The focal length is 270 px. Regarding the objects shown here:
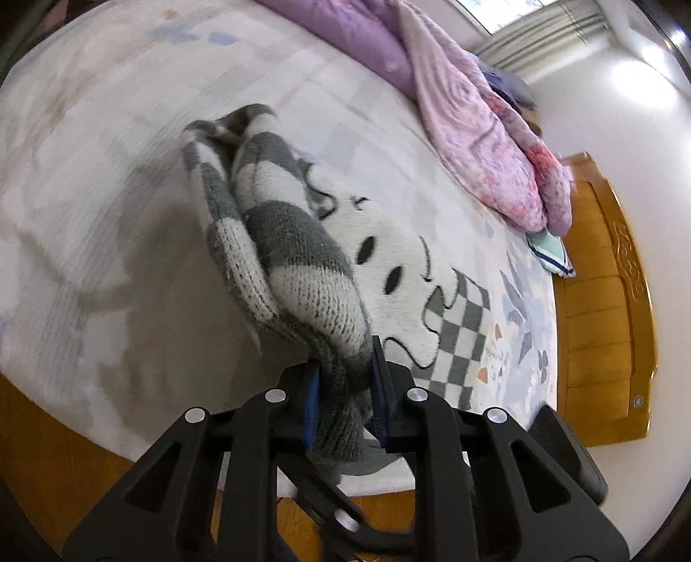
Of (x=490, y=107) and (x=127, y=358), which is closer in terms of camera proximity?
(x=127, y=358)

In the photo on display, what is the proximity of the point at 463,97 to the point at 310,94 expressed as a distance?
0.524 metres

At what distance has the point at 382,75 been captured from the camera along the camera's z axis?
56.4 cm

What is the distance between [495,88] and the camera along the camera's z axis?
1.454 meters

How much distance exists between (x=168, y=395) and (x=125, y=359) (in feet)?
0.164

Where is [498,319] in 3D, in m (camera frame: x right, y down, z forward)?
(0.387, 0.104, 0.589)

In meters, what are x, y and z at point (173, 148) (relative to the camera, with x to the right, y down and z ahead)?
(-0.192, -0.145, 0.223)

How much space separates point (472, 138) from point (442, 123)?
11.8 centimetres

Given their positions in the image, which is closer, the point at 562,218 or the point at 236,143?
the point at 236,143

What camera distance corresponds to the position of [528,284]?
821 mm

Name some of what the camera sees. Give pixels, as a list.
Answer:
- pale printed sheet (107,181)

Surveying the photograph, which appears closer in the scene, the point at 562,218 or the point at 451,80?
the point at 451,80

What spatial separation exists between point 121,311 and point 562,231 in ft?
4.348

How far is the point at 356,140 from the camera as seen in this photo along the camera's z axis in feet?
1.355

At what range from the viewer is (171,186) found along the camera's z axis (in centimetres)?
21.8

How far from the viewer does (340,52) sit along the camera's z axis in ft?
1.611

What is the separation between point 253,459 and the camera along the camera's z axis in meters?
0.049

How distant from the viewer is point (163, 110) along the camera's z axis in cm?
22.0
